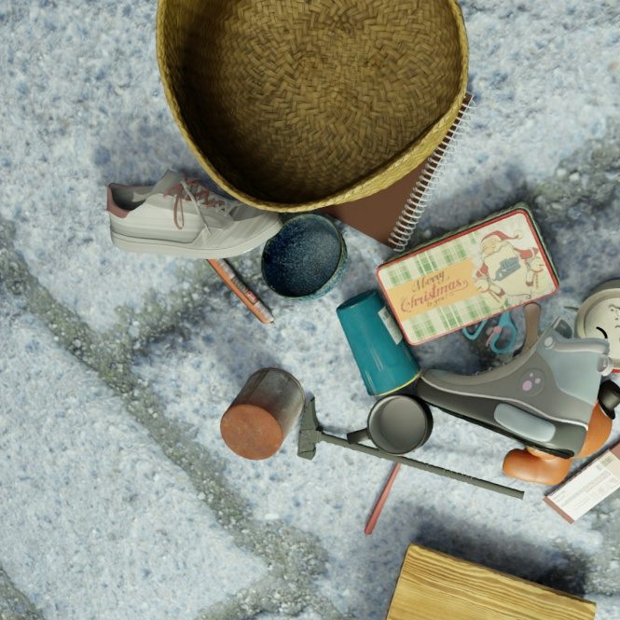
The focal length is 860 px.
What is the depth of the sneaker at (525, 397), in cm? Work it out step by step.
Edges: (420, 375), (584, 442)
Physical size across the view ≈ 21.7 cm
Apparent size = √((584 − 420)² + (442 − 375)²) = 177 px
Distance from the camera = focal length × physical size / apparent size = 860 × 21.7 / 177 = 105.4 cm
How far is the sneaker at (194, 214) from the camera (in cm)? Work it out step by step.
Edges: (107, 207), (282, 224)
Physical size across the view ≈ 21.9 cm
Apparent size = √((282 − 107)² + (224 − 207)²) = 176 px
Distance from the camera = focal length × physical size / apparent size = 860 × 21.9 / 176 = 107.0 cm
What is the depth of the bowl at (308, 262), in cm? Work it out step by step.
Edges: (305, 213), (305, 301)
Physical size across the view ≈ 11.0 cm
Apparent size = 301 − 213 = 88 px
Distance from the camera = focal length × physical size / apparent size = 860 × 11.0 / 88 = 107.5 cm
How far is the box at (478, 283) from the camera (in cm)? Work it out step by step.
Edges: (390, 311), (544, 245)
Physical size across the view ≈ 20.4 cm
Apparent size = √((544 − 390)² + (311 − 245)²) = 168 px
Distance from the camera = focal length × physical size / apparent size = 860 × 20.4 / 168 = 104.4 cm
